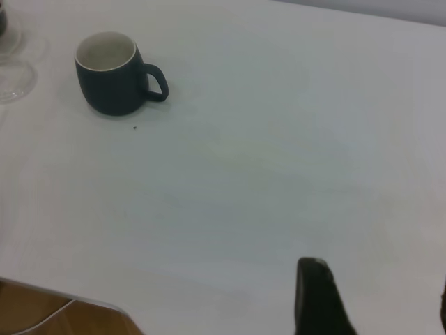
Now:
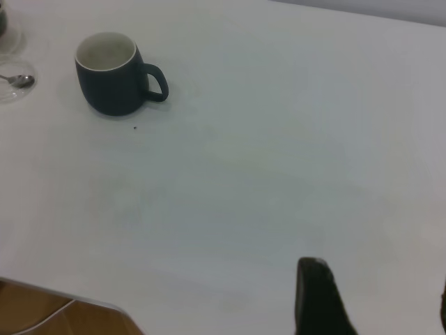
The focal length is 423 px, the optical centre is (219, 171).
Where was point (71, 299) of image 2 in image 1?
[70, 299]
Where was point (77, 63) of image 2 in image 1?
[77, 63]
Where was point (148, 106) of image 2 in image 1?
[148, 106]
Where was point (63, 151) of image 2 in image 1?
[62, 151]
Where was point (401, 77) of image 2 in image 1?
[401, 77]
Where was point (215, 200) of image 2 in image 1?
[215, 200]
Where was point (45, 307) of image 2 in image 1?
[45, 307]
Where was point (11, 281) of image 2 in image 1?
[11, 281]
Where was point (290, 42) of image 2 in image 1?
[290, 42]
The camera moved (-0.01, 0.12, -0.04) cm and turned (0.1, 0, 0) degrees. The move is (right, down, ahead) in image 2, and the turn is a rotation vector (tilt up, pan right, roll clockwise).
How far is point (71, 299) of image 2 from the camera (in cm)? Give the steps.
Same point in image 1: (70, 299)
Lens distortion: small
With the camera's turn undone = (70, 299) rotated by (-0.1, 0, 0) degrees = (70, 300)
Disparity in x = 70 − 71 = -1 px, too small to triangulate
Depth ≈ 46.9 cm
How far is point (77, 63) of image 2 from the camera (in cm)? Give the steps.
Same point in image 1: (77, 63)
Lens distortion: small
With the camera's turn undone = (77, 63) rotated by (-0.1, 0, 0) degrees = (77, 64)
Disparity in y = 64 − 63 = 1 px, too small to triangulate
Depth ≈ 54.5 cm
